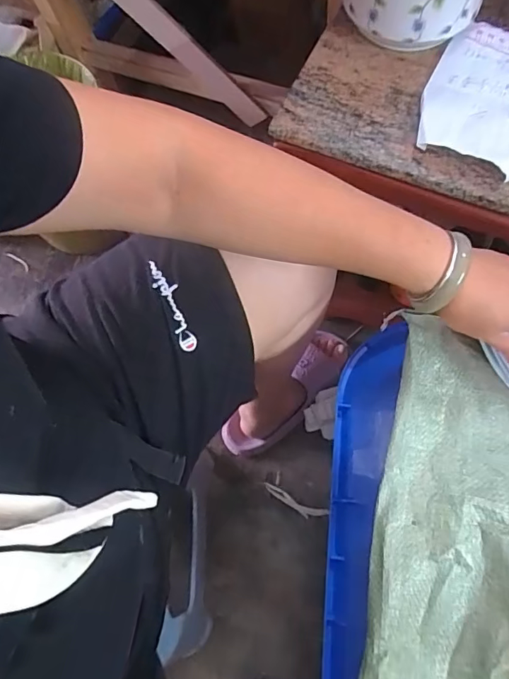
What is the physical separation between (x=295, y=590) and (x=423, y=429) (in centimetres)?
47.8

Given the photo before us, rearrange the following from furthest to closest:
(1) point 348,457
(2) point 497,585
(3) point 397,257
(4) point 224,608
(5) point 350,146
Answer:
(4) point 224,608
(1) point 348,457
(5) point 350,146
(2) point 497,585
(3) point 397,257

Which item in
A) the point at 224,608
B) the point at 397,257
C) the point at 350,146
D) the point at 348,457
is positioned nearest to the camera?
the point at 397,257

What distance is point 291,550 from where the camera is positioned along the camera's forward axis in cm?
79.5

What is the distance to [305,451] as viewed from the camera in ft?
2.733

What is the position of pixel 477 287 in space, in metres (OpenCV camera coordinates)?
(0.178, -0.043, 0.361)

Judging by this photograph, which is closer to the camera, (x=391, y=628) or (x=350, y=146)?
(x=391, y=628)

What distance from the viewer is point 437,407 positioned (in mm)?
435

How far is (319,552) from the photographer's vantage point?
0.787 m

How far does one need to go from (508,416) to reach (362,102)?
0.355 meters

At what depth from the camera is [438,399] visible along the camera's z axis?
437mm

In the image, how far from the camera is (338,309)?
829mm

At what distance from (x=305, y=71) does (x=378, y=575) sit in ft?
1.675

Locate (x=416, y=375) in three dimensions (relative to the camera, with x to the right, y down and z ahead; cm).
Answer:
(15.4, 3.1, 43.6)

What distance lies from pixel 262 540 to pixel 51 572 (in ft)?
2.116

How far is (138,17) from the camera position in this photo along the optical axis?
0.777 m

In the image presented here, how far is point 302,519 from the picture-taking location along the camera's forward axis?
0.803 metres

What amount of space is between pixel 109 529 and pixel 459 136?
0.452m

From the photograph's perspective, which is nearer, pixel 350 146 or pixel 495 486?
pixel 495 486

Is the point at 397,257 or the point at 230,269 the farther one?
the point at 230,269

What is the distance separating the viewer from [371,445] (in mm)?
559

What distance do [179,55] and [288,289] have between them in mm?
627

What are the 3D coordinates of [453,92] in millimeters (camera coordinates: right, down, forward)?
(217, -269, 479)
